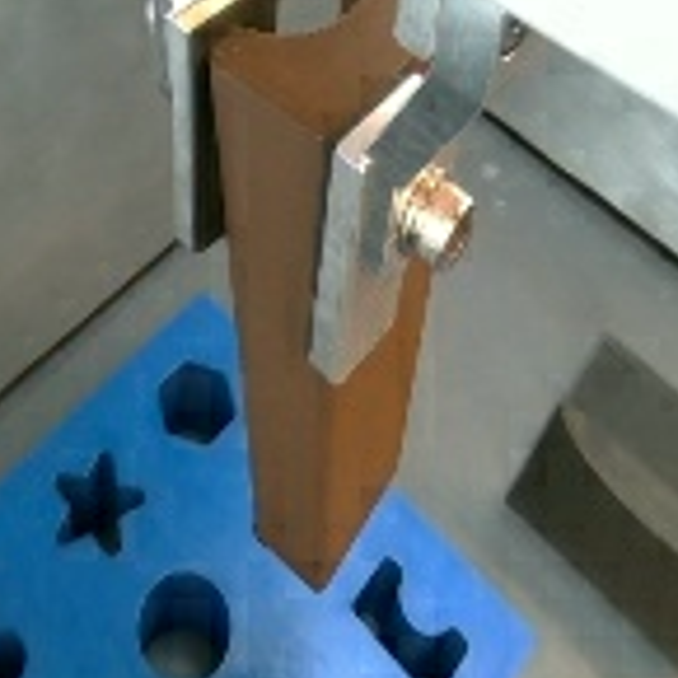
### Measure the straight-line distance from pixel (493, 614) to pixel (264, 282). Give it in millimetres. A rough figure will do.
approx 249 mm

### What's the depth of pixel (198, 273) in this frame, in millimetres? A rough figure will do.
501 mm, roughly.

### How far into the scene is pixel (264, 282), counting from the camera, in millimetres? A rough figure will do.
Depth: 160 mm.

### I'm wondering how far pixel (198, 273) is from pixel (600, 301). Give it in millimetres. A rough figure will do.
Around 291 mm, point to point.

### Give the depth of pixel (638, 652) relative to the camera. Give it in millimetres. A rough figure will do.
Its depth is about 427 mm.

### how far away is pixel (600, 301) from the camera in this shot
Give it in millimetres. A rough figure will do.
Around 563 mm.

